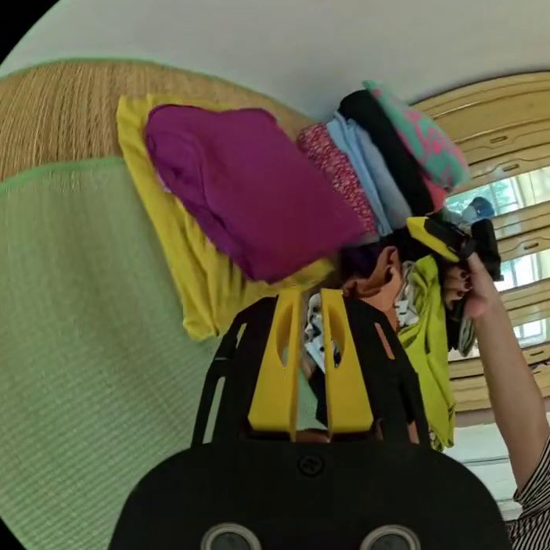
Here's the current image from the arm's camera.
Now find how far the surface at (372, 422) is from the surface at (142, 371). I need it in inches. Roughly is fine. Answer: 10
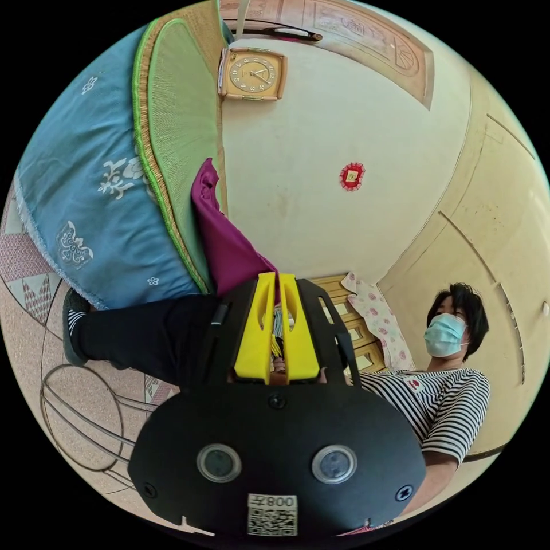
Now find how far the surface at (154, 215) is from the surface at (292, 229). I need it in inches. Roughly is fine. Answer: 62
